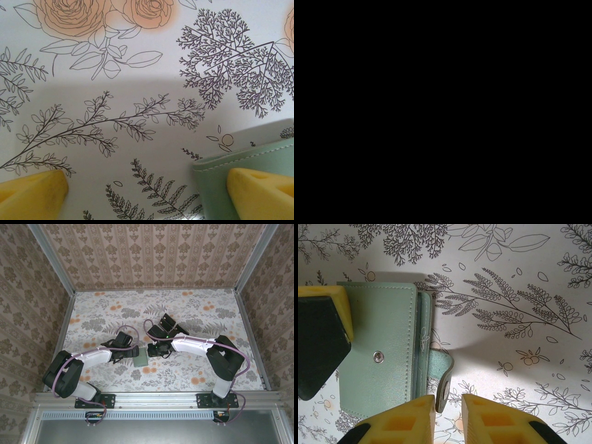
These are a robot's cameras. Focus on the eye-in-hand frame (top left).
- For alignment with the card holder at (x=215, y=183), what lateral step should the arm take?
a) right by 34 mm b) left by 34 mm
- a
